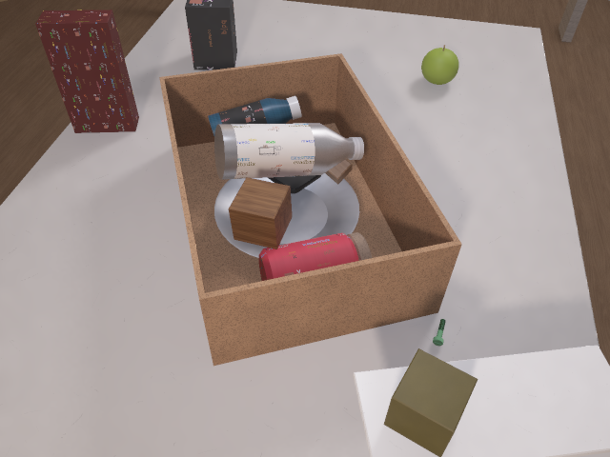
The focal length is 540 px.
Q: How far is the block at <430, 402> from where the picture was taken?
A: about 40.5 centimetres
Q: Where along the depth axis is the spot at pixel <343, 150>, counting from the camera?
A: about 69.1 centimetres
Q: For the log: distance between the block at <430, 402> and the cube at <261, 212>?
A: about 25.3 centimetres
Q: Which is nearest the camera out of the bottle at <280, 149> and the spot at pixel <603, 51>?
A: the bottle at <280, 149>
